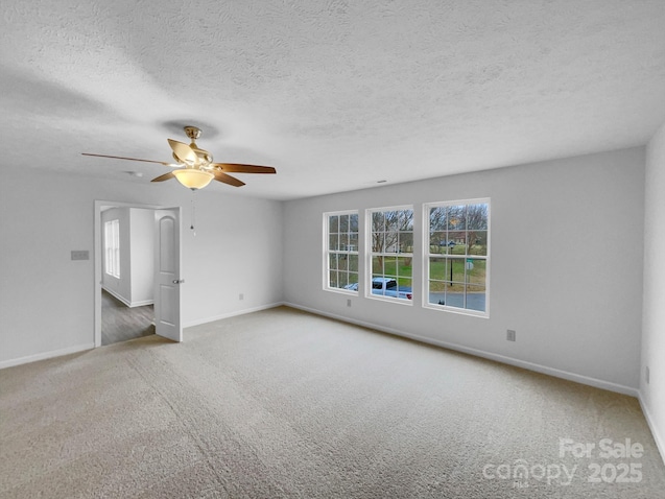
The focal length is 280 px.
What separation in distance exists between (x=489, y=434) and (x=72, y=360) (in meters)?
4.69

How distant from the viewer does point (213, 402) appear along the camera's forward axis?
8.67 feet

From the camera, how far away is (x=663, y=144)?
2116 millimetres

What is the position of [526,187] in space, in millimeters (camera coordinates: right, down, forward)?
(2269, -727, 3271)

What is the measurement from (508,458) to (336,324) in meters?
3.28

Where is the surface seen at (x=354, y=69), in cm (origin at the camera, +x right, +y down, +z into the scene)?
(12, -94, 147)

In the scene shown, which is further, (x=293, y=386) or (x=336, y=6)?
(x=293, y=386)

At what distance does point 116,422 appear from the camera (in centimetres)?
234

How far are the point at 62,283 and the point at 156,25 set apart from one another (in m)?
4.13

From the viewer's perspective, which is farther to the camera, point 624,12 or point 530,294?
point 530,294

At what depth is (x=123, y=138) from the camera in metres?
2.42

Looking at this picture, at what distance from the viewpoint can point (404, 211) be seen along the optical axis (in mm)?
4536

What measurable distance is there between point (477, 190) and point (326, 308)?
339 centimetres

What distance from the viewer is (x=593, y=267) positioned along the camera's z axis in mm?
2877

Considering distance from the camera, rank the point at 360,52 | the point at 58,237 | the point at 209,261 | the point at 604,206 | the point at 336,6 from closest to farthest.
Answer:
the point at 336,6
the point at 360,52
the point at 604,206
the point at 58,237
the point at 209,261

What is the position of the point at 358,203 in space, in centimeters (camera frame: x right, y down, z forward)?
(47, -83, 499)

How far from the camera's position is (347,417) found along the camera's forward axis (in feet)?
7.97

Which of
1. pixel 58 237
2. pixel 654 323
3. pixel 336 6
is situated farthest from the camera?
pixel 58 237

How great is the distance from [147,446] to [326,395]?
4.84 feet

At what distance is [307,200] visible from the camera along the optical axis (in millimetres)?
5848

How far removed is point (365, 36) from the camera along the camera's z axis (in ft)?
4.01

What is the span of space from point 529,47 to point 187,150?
2.06 m

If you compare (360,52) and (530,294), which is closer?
(360,52)
